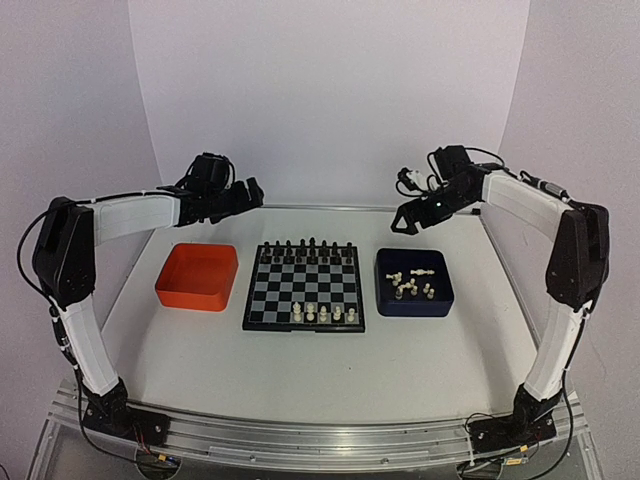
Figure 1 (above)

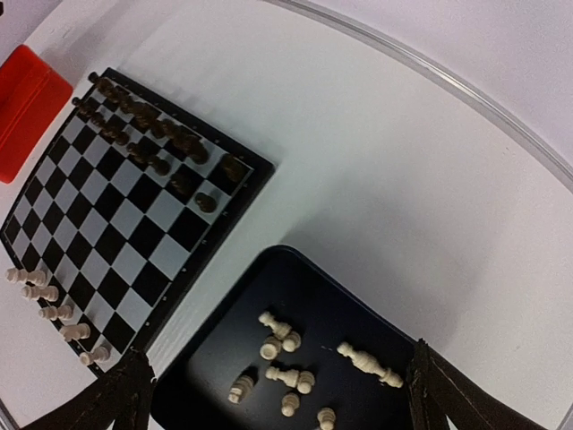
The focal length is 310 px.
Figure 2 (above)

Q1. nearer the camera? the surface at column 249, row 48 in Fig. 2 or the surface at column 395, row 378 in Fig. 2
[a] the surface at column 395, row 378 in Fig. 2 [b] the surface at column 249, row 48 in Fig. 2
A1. a

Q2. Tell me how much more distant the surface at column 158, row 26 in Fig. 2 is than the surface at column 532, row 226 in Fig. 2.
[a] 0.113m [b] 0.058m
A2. a

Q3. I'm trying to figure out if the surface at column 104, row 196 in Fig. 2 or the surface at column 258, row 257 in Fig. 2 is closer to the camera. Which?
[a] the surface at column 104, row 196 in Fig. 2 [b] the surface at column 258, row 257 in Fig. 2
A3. b

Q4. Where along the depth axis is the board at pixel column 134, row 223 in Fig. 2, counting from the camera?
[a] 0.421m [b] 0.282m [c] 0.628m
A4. b

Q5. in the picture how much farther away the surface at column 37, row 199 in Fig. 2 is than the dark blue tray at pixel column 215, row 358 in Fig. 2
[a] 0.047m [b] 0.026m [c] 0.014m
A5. a

